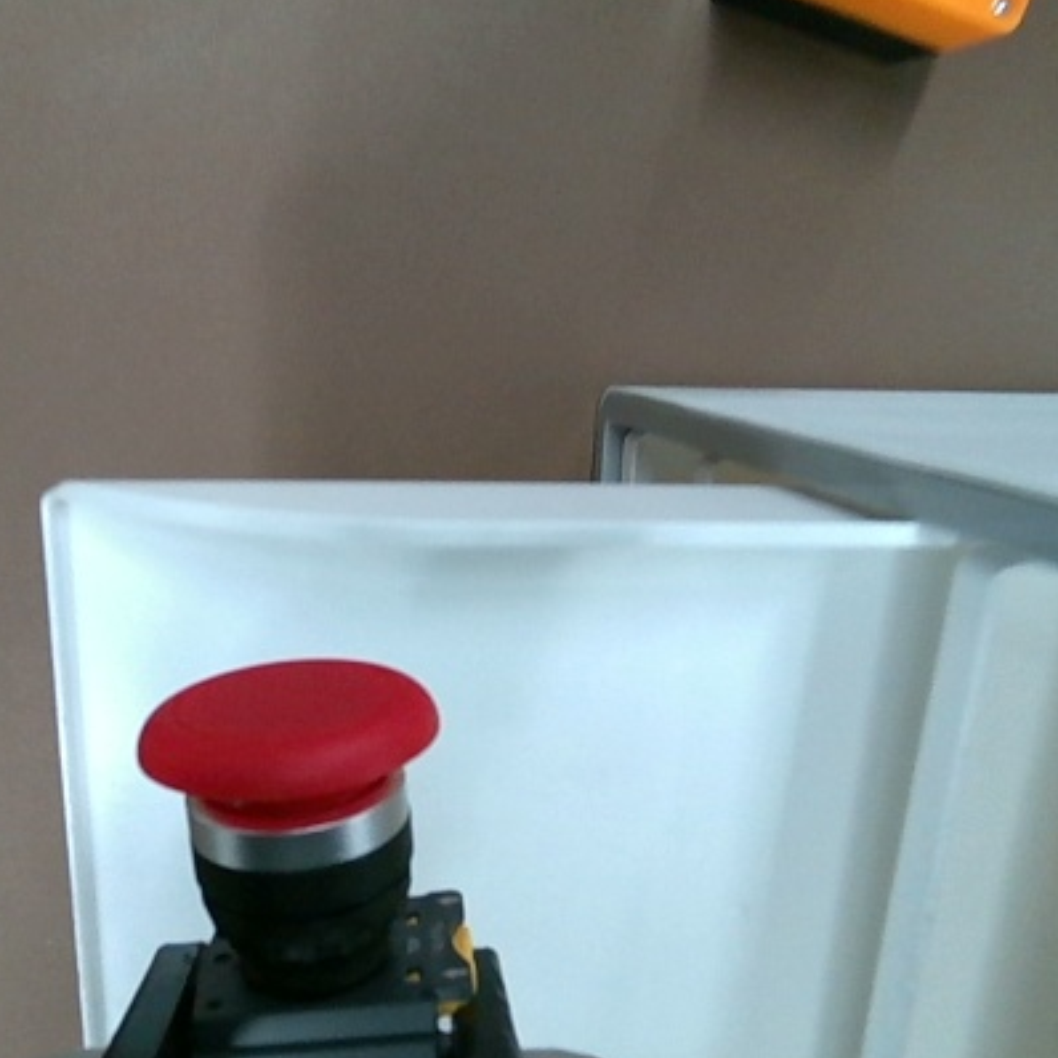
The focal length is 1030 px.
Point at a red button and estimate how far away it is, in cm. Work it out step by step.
Pixel: (301, 740)
Endpoints: (143, 765), (437, 723)
Span in pixels = √((437 − 143)² + (765 − 723)²) = 297 px
True span ≈ 3.8 cm
Distance = focal length × true span / span in pixels = 1030 × 3.8 / 297 = 13.2 cm
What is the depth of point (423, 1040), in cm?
13.3
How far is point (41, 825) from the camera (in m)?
0.434
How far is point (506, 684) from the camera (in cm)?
25.5
